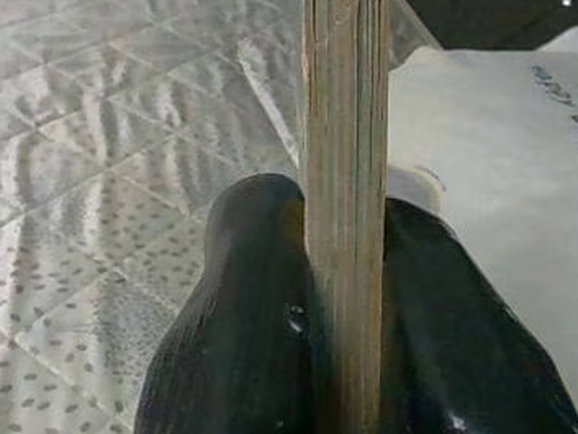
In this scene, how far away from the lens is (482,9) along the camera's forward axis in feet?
3.006

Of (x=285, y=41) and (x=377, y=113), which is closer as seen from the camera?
(x=377, y=113)

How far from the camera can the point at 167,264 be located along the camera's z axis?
0.587 meters

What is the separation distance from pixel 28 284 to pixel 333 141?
51.7 cm

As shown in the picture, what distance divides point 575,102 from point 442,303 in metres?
0.582

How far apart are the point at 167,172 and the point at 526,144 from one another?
0.347m

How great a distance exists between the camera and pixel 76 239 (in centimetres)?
58.4

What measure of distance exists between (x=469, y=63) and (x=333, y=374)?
2.100 feet

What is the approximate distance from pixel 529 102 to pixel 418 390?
571mm

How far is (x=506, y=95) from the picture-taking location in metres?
0.596

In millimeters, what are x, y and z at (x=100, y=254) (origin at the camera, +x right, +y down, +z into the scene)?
(-162, 32, 579)

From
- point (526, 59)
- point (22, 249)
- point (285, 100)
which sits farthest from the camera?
point (285, 100)

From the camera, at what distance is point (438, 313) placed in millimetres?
69

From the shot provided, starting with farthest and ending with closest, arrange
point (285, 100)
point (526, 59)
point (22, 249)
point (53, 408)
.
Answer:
point (285, 100), point (526, 59), point (22, 249), point (53, 408)

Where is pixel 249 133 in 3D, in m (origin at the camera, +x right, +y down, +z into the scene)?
(-0.045, -0.096, 0.762)

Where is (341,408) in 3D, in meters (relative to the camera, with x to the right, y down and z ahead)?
(0.006, 0.021, 0.077)

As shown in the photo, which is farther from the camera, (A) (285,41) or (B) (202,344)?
(A) (285,41)

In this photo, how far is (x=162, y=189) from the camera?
659mm

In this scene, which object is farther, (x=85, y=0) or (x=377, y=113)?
(x=85, y=0)

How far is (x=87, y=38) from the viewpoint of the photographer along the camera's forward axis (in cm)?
83.8

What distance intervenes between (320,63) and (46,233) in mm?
556

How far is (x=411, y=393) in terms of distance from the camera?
0.065 m

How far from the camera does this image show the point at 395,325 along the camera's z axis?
0.071 metres
